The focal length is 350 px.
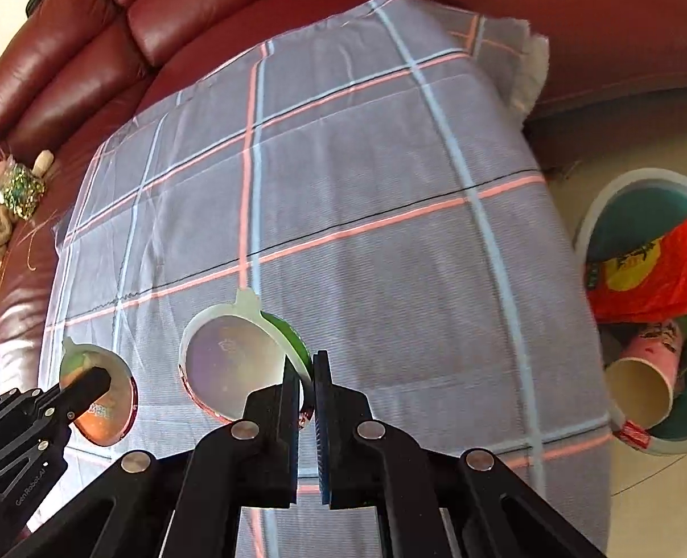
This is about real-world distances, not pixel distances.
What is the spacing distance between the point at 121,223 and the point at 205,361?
32.3cm

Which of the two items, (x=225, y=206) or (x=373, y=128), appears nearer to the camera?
(x=373, y=128)

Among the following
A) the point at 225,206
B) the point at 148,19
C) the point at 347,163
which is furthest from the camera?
the point at 148,19

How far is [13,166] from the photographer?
534 mm

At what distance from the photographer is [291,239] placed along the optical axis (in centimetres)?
25.2

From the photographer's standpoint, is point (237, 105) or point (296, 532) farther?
point (237, 105)

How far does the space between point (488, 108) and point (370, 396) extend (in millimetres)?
220

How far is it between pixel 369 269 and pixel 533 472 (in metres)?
0.157

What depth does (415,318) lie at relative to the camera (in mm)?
199

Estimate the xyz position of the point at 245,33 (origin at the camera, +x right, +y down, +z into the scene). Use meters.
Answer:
(-0.184, -0.499, 0.562)

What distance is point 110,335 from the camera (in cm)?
29.5

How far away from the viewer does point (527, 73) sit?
34.1 centimetres

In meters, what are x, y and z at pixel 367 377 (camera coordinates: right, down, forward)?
(0.015, 0.057, 0.197)

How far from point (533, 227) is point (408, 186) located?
0.089 m

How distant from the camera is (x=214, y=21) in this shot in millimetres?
653

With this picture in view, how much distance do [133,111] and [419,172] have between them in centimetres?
76.2

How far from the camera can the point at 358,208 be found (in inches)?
9.44

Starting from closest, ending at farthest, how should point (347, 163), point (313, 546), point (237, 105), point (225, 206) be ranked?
point (313, 546) < point (347, 163) < point (225, 206) < point (237, 105)

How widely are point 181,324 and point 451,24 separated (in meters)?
0.466

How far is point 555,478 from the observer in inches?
5.43

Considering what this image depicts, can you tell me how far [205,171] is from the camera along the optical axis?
32.4cm

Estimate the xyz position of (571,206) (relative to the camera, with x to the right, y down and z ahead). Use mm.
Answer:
(500, -151, 632)

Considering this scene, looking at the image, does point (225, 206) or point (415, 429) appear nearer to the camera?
point (415, 429)
